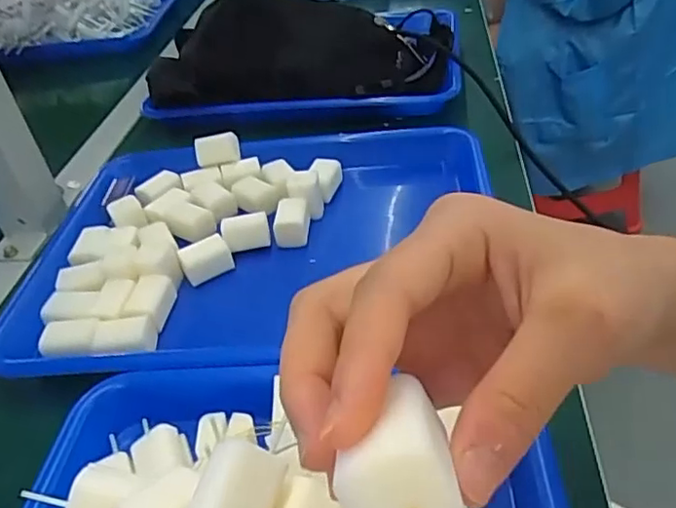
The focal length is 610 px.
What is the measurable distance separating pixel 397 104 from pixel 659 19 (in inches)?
34.30

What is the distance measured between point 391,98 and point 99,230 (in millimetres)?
288

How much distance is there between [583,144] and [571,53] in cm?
20.9

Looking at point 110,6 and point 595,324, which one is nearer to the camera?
point 595,324

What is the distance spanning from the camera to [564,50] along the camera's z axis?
1194mm

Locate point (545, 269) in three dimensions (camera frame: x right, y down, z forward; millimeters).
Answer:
(57, 4, 167)

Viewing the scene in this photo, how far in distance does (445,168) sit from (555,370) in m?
0.392

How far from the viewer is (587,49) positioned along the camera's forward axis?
1.181m

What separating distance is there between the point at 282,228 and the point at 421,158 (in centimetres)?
15.3

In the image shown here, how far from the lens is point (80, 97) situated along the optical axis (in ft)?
3.107

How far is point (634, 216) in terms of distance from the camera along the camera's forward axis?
147.3cm

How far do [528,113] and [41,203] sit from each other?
104.4 centimetres

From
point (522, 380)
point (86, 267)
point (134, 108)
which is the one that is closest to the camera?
point (522, 380)

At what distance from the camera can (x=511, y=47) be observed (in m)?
1.234

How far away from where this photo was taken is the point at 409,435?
137 mm

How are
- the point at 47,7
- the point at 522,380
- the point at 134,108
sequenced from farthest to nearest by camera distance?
the point at 47,7 → the point at 134,108 → the point at 522,380

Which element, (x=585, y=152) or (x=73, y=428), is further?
(x=585, y=152)

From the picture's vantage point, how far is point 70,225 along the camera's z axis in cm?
49.5

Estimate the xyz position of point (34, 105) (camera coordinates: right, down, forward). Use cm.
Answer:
(-47.6, -23.3, 94.9)

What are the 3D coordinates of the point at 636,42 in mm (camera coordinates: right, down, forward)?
(583, -413, 1167)

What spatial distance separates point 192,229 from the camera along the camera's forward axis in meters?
0.472

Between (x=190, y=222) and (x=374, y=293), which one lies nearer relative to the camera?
(x=374, y=293)

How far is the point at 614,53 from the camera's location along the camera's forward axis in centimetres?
117.8
